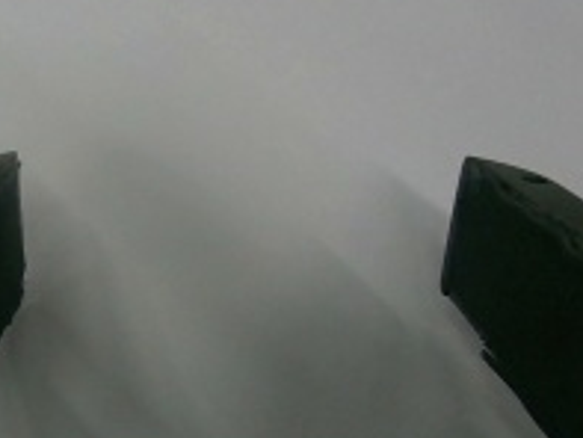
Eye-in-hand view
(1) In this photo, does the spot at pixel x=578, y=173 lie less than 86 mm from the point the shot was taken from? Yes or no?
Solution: no
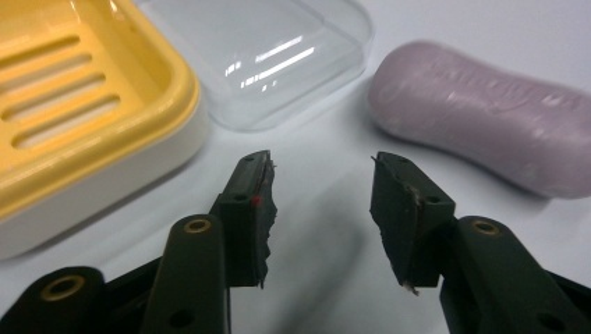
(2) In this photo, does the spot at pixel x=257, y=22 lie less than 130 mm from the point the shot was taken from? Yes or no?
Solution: no
